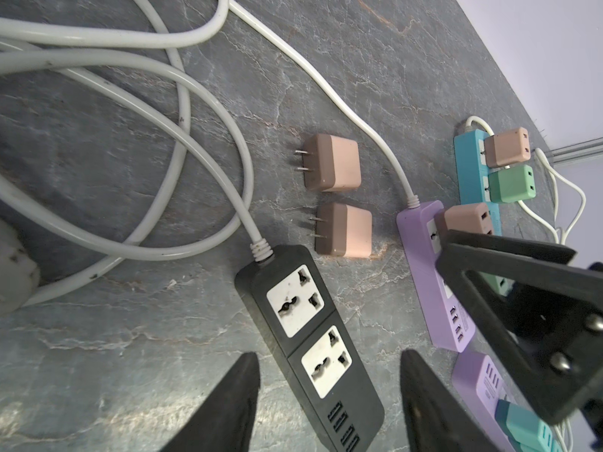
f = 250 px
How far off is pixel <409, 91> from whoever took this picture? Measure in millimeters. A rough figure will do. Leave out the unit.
313
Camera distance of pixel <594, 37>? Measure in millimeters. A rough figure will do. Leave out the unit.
408
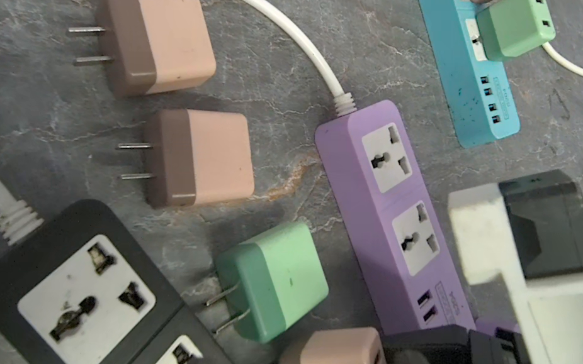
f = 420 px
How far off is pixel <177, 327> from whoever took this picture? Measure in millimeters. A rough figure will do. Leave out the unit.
176
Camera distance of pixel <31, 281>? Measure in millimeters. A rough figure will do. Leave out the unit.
150
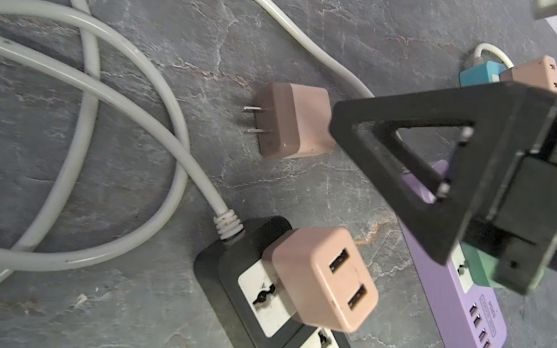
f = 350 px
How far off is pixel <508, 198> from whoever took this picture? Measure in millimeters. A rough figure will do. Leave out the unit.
121
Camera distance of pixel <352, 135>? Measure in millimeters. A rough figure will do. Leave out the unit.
163
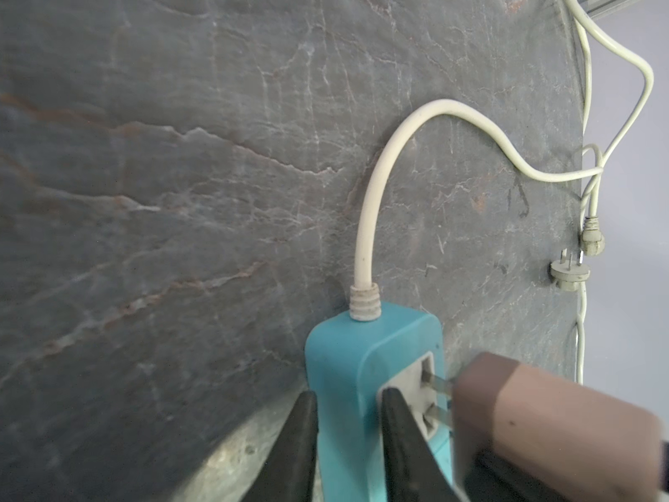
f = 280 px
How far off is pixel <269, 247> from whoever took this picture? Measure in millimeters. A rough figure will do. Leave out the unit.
103
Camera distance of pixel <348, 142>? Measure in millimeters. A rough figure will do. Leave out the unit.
123
